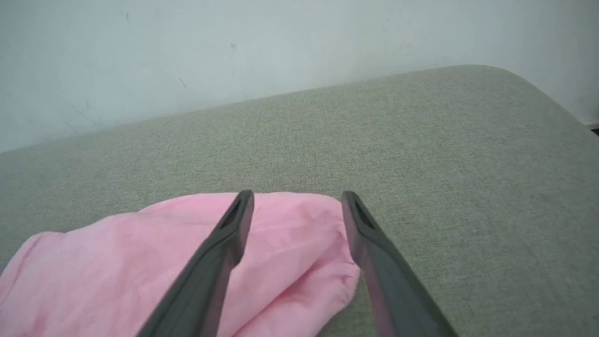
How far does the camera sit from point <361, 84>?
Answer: 33.9cm
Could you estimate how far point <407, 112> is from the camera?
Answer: 27.8cm
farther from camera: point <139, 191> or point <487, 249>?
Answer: point <139, 191>
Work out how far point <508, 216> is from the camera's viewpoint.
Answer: 18.1cm
